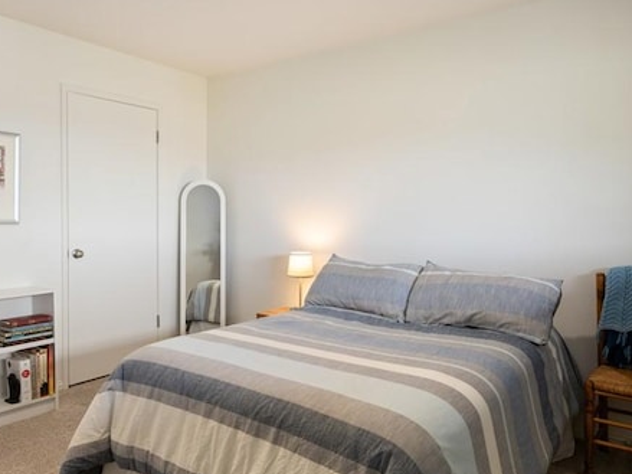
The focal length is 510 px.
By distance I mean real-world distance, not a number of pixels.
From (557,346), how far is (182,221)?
286 centimetres

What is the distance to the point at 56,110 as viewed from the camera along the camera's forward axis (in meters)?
3.35

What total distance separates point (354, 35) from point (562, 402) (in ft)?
8.24

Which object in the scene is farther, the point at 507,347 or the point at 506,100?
the point at 506,100

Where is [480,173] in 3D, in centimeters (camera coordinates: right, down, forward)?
(99, -39, 321)

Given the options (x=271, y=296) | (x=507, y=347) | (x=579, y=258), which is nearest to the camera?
(x=507, y=347)

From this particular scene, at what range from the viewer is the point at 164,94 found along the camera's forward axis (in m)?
4.09

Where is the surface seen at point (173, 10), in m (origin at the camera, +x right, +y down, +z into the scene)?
(-0.86, -1.36, 3.00)

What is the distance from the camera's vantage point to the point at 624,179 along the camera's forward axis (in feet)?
9.15

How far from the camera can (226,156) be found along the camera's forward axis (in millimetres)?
4386

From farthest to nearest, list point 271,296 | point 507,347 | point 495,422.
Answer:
point 271,296 > point 507,347 > point 495,422

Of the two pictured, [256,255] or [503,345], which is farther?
[256,255]

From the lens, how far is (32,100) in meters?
3.21

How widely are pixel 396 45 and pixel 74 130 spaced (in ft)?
7.54

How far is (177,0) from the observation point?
2.86 m

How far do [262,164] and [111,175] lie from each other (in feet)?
3.90

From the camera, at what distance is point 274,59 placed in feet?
13.1

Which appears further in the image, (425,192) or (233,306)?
(233,306)

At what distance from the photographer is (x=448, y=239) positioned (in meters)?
3.32

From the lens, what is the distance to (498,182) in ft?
10.3

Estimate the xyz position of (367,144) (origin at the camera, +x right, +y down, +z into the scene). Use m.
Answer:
(0.36, -0.65, 3.63)

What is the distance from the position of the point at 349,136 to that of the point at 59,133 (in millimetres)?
2016

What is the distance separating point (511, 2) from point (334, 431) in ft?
8.67
